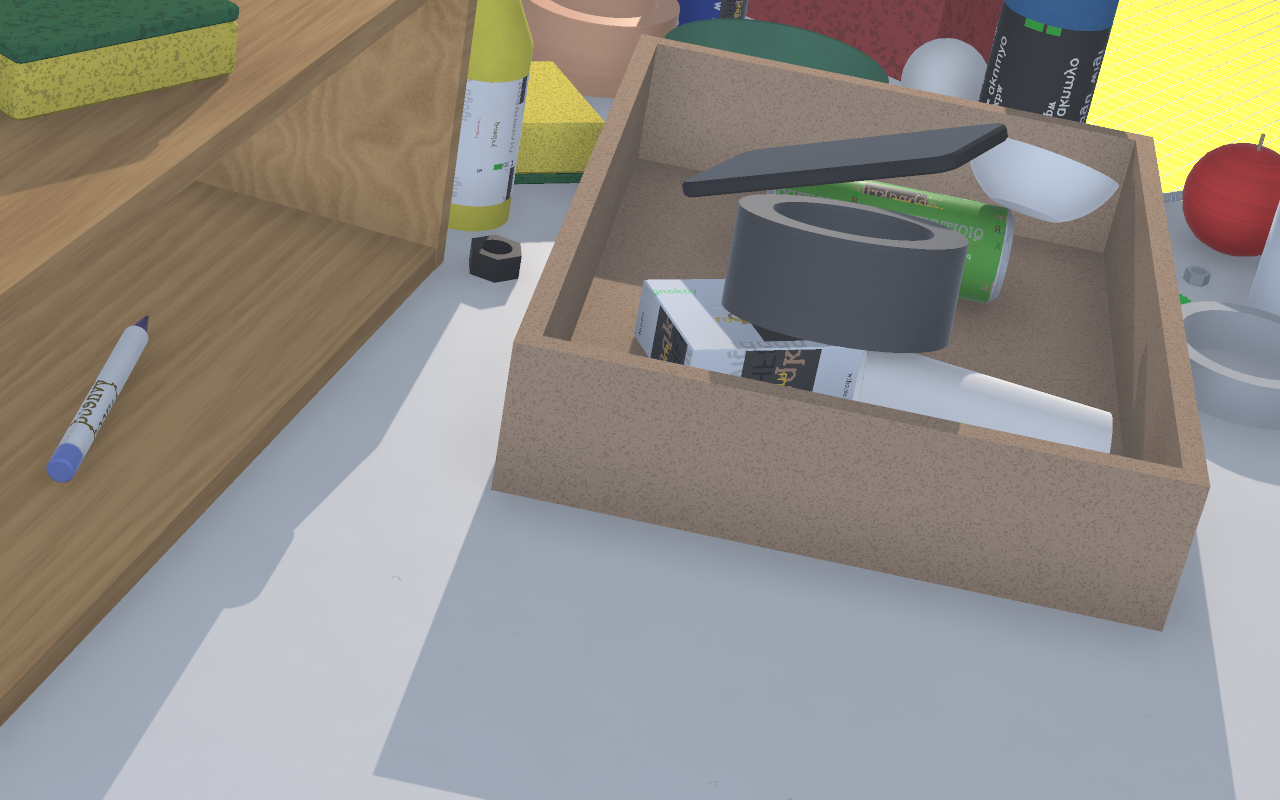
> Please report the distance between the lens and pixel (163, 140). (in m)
0.84 meters
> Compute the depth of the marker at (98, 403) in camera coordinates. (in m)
0.97 meters
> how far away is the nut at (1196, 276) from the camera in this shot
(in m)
1.31 meters
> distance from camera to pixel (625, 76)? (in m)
1.25 meters
